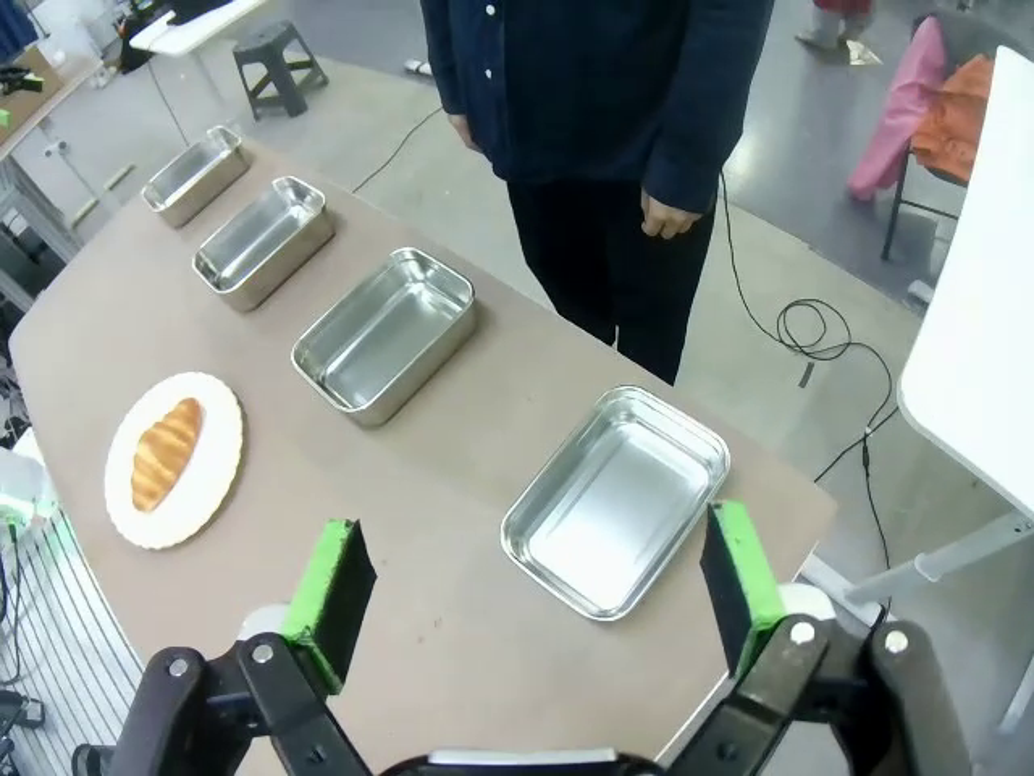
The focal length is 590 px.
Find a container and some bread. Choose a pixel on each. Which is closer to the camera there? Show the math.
Container: pixel (605, 516), depth ≈ 49.9 cm
Bread: pixel (167, 445), depth ≈ 57.8 cm
Comparison: 49.9 < 57.8
Closer: container
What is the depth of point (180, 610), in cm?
51.7
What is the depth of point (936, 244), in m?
1.55
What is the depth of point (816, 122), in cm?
187.0
